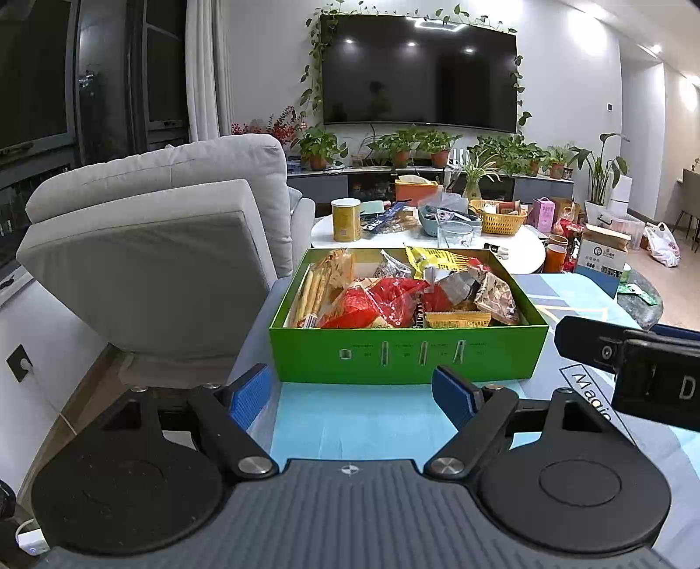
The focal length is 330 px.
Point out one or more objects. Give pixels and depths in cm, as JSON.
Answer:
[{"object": "long breadstick pack", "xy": [310, 296], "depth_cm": 35.6}, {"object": "red packet", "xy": [385, 301], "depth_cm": 33.4}, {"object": "green box", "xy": [406, 355], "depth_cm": 30.2}]

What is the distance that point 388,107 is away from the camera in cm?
217.8

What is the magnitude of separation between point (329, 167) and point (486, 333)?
2.234 meters

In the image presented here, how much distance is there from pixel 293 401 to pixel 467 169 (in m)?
1.162

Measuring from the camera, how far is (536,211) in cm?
219.1

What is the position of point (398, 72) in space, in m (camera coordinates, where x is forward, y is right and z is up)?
(2.031, 0.365, 1.656)

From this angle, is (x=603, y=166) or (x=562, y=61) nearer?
(x=562, y=61)

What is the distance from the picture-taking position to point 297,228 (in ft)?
2.883

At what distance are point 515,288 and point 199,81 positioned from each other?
2281 millimetres

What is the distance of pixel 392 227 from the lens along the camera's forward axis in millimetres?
1028

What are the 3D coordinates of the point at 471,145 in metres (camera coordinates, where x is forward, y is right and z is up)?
(2.330, 0.984, 1.190)

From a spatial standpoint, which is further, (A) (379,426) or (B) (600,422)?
(A) (379,426)

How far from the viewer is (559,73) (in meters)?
1.961

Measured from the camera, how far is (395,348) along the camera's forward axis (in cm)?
29.9

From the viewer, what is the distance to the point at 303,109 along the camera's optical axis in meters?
2.168

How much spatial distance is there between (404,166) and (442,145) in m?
0.345

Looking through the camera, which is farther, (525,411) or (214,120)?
(214,120)

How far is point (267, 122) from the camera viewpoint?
2.190 m
